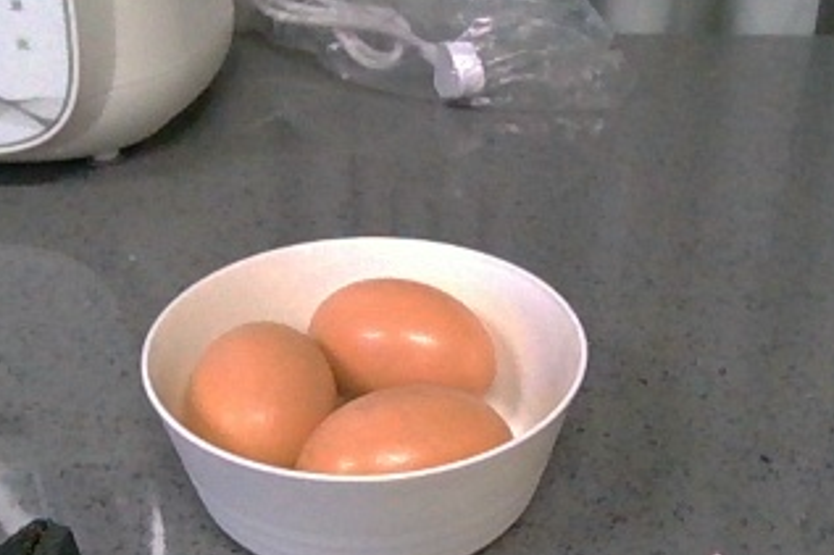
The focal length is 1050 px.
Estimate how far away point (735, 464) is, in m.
0.305
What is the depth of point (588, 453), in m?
0.309
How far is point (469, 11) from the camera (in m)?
0.555
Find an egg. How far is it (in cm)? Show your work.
Position in the image: (403, 427)
Edge pixels: (306, 441), (499, 417)
Apparent size = √((499 - 306)² + (441 - 417)²) = 194 px
True size ≈ 4.8 cm
Distance from the camera = focal length · true size / apparent size = 1050 · 4.8 / 194 = 26.0 cm
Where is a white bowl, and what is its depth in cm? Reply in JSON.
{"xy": [314, 524], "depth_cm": 24.2}
